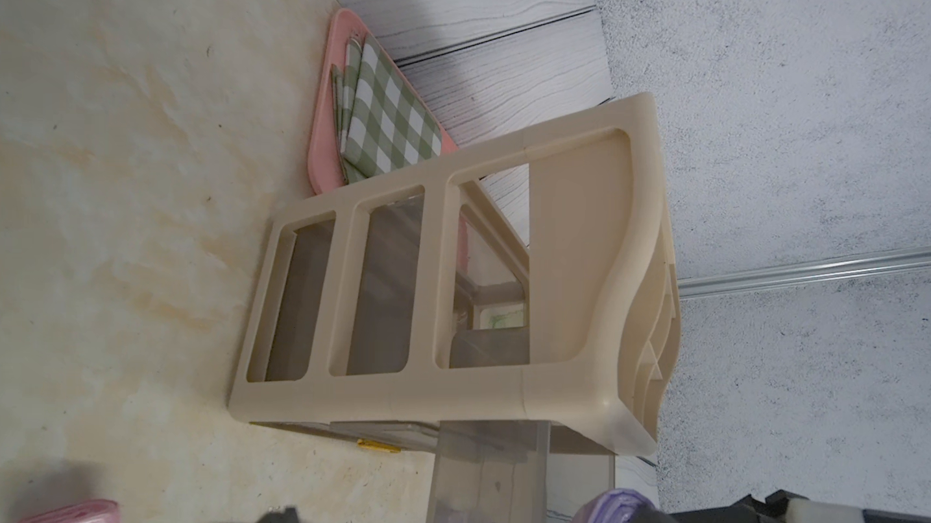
To bring the tool in line with the tray at 327,133, nudge it left.
The TCP, moving up or down in the tool frame to center on the tray at 327,133, needs to go 11 millimetres up.
